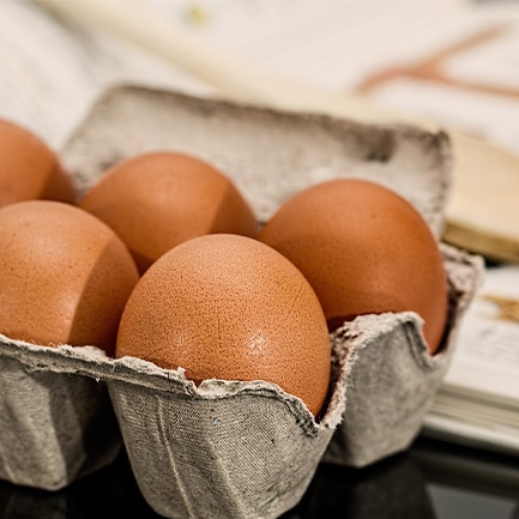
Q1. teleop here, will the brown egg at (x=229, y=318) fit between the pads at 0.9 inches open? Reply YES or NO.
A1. NO

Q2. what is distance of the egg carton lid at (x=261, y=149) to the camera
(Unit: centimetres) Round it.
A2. Approximately 47 centimetres.

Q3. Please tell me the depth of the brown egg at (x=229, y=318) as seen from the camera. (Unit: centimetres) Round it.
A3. It's roughly 38 centimetres from the lens.

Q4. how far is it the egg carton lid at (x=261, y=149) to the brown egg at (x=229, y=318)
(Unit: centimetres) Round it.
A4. Roughly 11 centimetres in a straight line.

